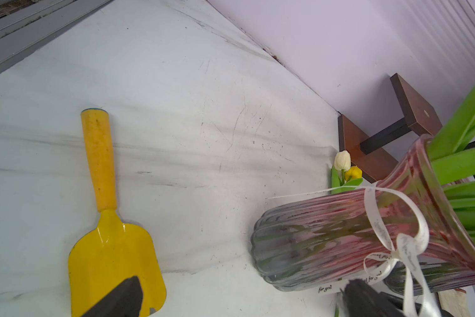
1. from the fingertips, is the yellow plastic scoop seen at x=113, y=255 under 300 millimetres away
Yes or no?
yes
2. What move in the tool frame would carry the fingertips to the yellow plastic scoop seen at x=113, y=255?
left by 125 millimetres / down by 69 millimetres / forward by 83 millimetres
